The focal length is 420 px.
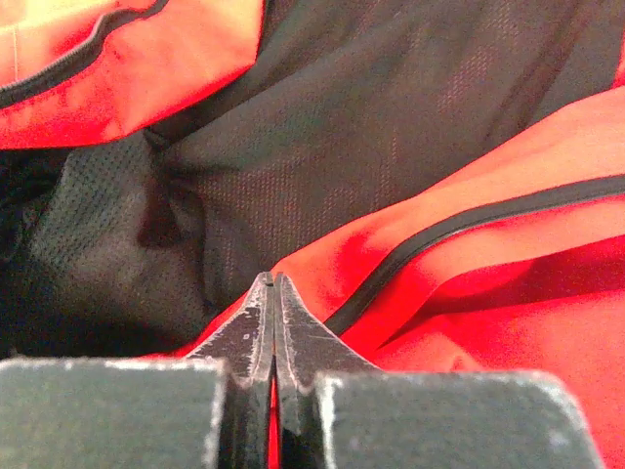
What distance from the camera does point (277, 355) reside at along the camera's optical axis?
83 mm

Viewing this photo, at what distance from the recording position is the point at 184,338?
0.20 m

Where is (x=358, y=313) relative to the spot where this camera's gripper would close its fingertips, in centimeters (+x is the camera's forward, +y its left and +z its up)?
(1.7, -3.1, -1.4)

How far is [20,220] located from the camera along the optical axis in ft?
0.62

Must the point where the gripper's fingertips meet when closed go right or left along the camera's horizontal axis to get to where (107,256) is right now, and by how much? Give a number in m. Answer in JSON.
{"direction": "left", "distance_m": 0.080}

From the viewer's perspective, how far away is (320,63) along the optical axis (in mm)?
239

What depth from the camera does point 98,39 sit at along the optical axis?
173 mm

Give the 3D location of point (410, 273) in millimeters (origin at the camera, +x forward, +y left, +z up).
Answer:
(163, -37, -15)

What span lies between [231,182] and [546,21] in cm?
18.5

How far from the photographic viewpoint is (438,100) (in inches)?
9.02

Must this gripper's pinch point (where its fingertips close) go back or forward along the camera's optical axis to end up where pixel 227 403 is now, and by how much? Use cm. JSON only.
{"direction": "back", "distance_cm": 11.5}

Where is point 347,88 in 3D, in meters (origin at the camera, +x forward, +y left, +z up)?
(0.235, -0.019, 0.081)

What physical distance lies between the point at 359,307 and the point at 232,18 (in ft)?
0.58

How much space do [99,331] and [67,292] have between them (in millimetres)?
23

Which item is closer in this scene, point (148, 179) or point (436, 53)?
point (148, 179)

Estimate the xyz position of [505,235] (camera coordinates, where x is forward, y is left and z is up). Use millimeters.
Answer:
(159, -70, -1)

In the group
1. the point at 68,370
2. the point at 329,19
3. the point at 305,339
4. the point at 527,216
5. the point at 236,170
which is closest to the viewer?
the point at 68,370

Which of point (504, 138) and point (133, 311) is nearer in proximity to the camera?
point (133, 311)

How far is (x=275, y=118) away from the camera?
0.749ft

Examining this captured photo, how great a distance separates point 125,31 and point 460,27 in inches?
6.89

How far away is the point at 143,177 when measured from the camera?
0.20m

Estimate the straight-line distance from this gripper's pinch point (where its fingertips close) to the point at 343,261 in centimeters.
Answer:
3.6

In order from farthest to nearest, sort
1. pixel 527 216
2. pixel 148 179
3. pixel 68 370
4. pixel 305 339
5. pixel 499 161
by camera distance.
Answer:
1. pixel 148 179
2. pixel 499 161
3. pixel 527 216
4. pixel 305 339
5. pixel 68 370

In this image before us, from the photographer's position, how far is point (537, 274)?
0.17m

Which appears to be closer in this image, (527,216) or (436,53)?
(527,216)

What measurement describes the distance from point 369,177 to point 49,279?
0.16 meters

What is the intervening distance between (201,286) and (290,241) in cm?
5.1
